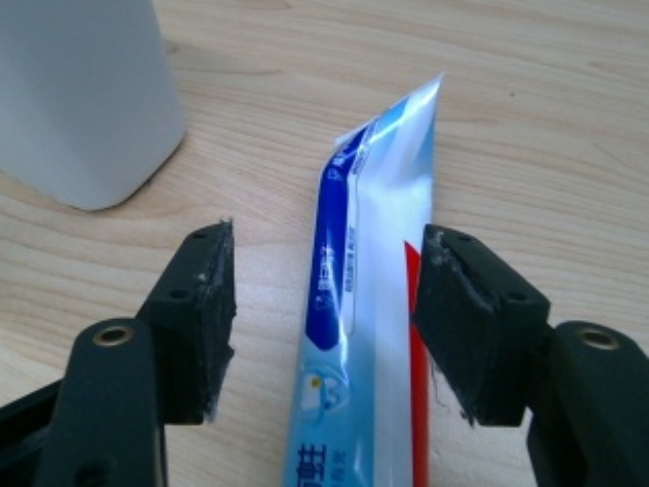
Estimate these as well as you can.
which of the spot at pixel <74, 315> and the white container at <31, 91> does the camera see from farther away the spot at pixel <74, 315>
